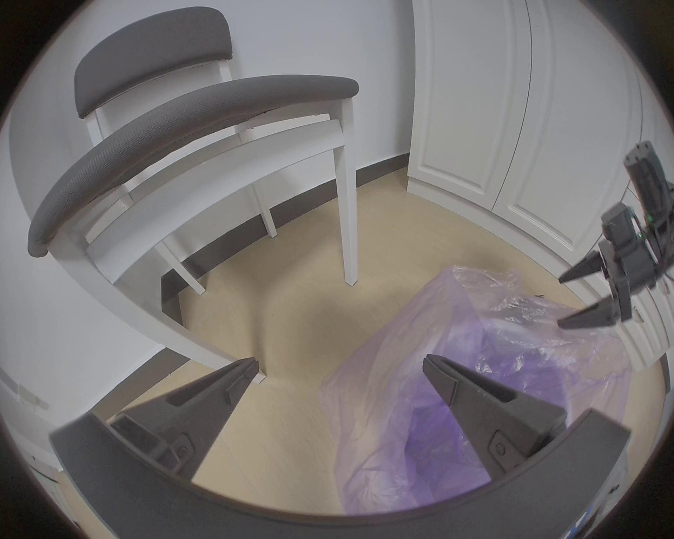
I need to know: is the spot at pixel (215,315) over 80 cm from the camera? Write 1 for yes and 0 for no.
0
